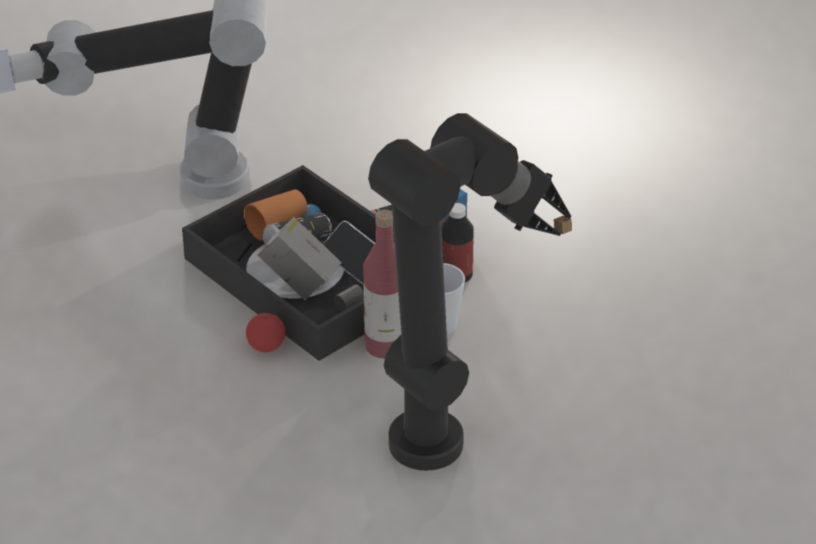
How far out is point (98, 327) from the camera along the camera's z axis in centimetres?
396.8

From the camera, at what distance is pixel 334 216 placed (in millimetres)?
4209

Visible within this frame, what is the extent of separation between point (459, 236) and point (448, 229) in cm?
2.5

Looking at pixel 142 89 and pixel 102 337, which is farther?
pixel 142 89

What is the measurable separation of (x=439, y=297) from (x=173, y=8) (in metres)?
1.593

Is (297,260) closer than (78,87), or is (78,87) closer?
(297,260)

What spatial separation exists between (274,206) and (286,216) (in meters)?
0.031

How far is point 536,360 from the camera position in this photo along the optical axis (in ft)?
12.777

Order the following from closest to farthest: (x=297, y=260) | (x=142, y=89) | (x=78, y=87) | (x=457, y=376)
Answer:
(x=457, y=376) → (x=297, y=260) → (x=78, y=87) → (x=142, y=89)

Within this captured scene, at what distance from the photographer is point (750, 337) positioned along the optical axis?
12.941 ft

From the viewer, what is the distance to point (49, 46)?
4.235 m

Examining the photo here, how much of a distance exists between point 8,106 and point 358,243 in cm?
92.1

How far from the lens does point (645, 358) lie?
3.899 meters

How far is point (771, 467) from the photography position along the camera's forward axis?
3.680 meters

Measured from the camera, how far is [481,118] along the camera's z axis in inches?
176.51

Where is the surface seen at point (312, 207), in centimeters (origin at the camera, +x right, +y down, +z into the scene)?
(-18.6, -12.5, 417.4)

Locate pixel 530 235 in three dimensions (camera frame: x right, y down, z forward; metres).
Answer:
(0.239, -0.072, 4.180)

